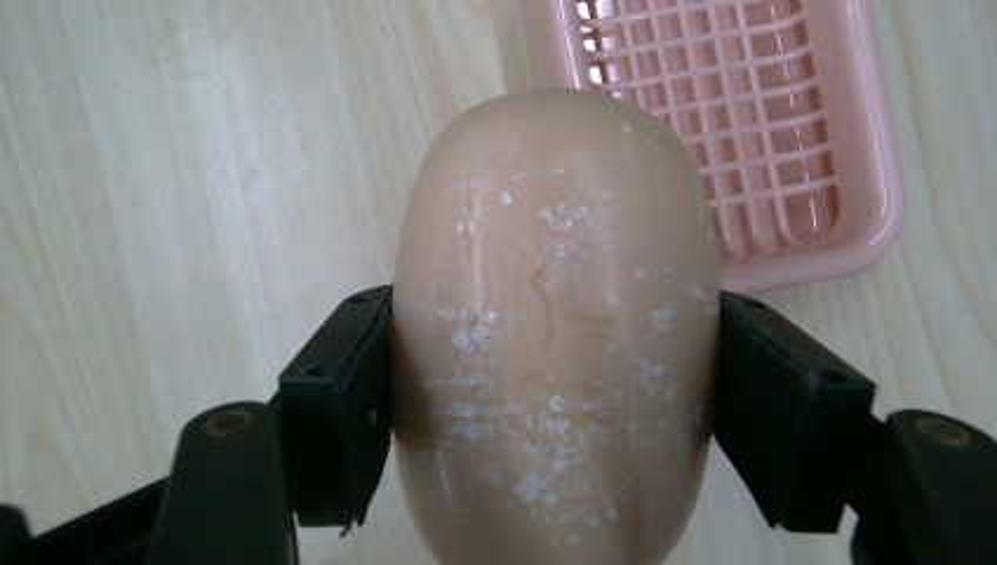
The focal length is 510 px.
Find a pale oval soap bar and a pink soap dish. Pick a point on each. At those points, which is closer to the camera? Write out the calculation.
Pale oval soap bar: at (558, 276), depth ≈ 6.9 cm
Pink soap dish: at (753, 71), depth ≈ 15.2 cm
Depths: 6.9 < 15.2
Closer: pale oval soap bar
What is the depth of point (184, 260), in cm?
16.1
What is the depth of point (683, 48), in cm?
15.6
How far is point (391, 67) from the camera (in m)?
0.165
